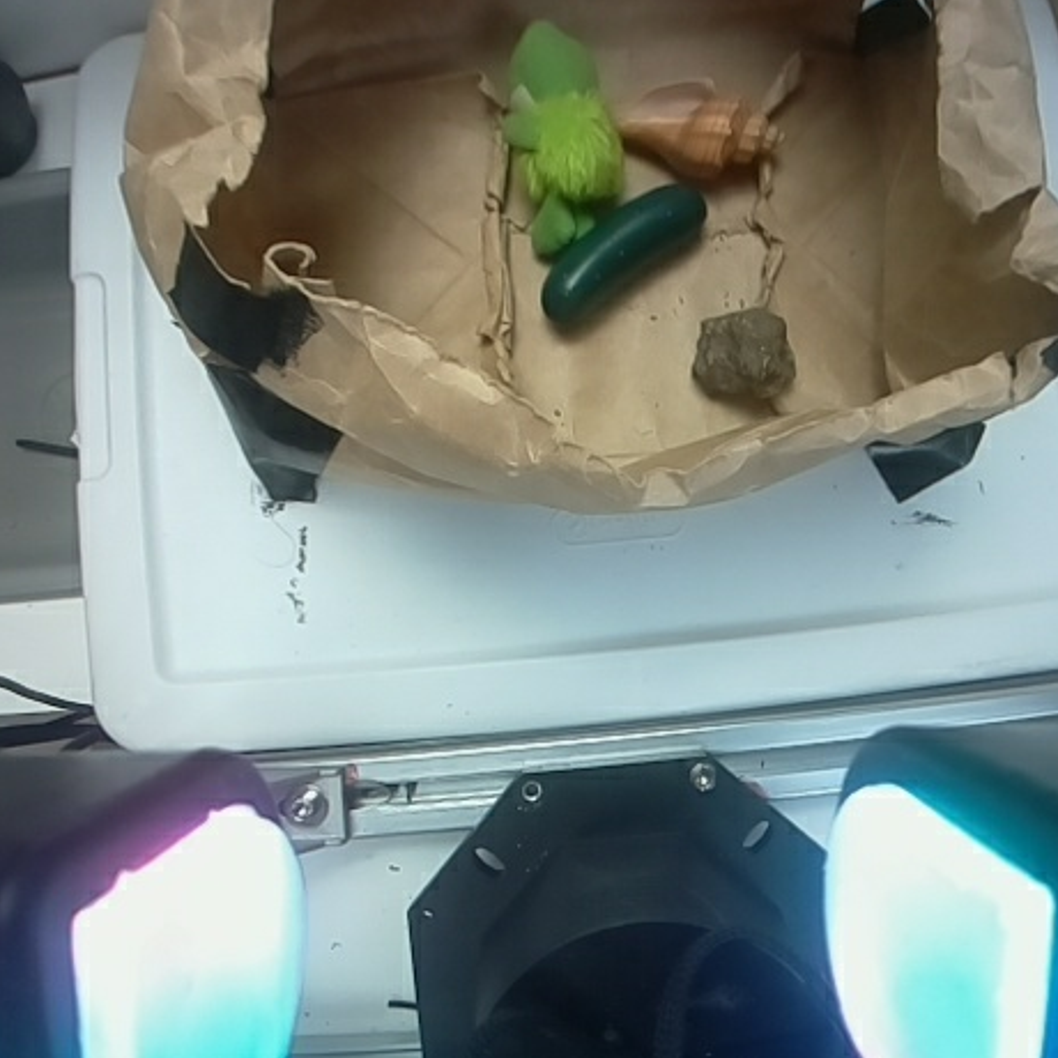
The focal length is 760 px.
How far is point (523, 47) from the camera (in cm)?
26.2
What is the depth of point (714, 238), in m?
0.29
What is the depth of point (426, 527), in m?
0.28
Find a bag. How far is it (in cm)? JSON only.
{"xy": [410, 394], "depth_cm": 16.1}
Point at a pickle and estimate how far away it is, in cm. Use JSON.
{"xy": [619, 251], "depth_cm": 27.3}
